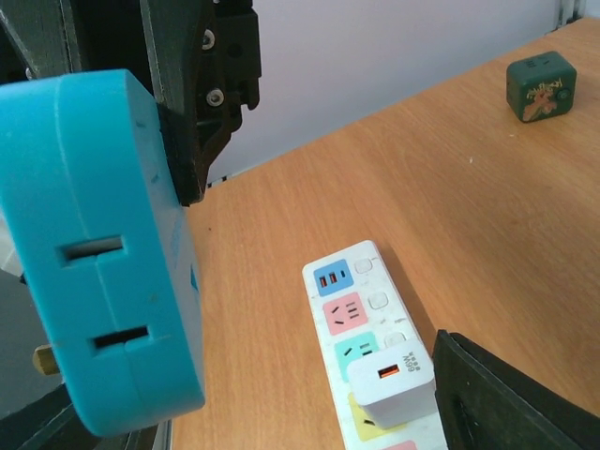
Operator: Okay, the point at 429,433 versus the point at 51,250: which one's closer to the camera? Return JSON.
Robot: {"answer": "point at 51,250"}
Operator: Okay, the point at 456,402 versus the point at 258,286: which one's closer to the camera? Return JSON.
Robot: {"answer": "point at 456,402"}
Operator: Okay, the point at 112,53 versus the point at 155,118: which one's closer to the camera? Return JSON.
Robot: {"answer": "point at 155,118"}
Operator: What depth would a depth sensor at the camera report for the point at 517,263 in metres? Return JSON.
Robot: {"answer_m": 0.325}
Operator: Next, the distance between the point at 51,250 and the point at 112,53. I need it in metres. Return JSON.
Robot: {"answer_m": 0.116}
